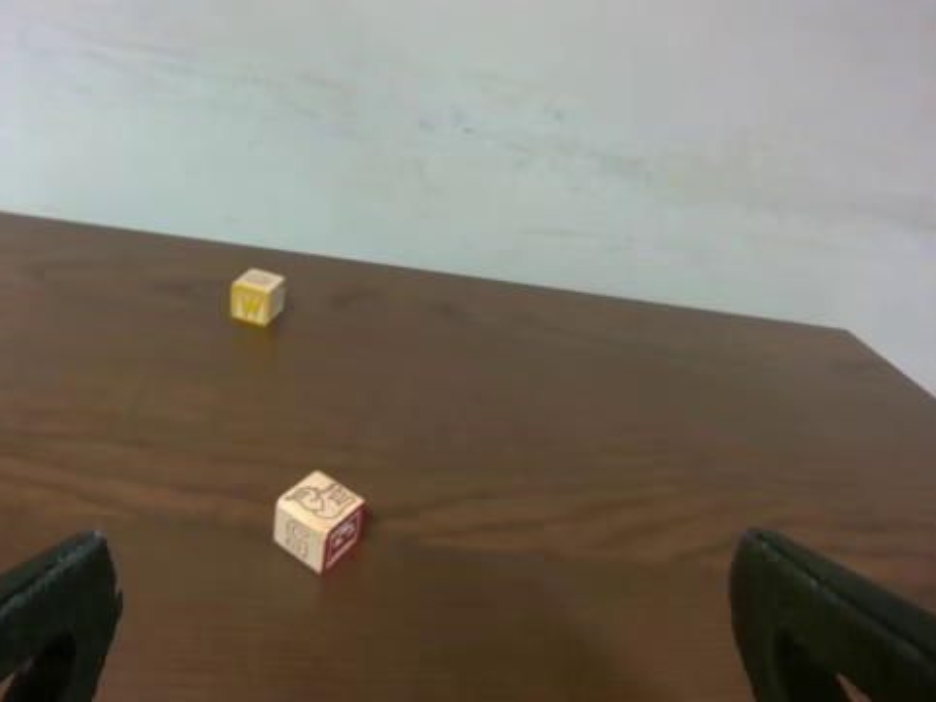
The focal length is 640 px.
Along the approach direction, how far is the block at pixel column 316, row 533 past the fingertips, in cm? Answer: 15.1 centimeters.
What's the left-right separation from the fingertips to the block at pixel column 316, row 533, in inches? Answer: Left by 1.7 inches.
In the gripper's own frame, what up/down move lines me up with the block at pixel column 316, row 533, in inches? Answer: Down by 4.8 inches.
